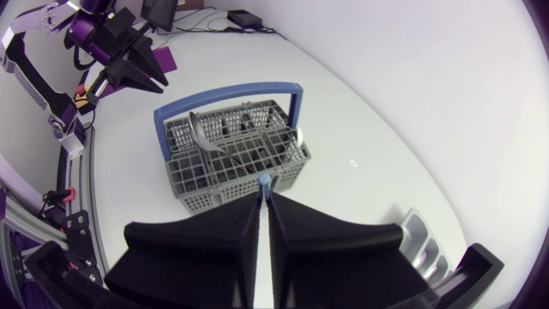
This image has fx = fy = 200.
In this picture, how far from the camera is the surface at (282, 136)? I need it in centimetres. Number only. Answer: 33.4
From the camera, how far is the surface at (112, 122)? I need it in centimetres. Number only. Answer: 43.9
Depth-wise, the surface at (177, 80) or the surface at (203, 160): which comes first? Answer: surface at (203, 160)
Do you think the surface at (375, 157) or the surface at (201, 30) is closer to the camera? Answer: surface at (375, 157)
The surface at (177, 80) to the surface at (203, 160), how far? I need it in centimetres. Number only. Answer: 43.3
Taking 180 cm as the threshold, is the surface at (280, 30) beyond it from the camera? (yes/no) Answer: No.
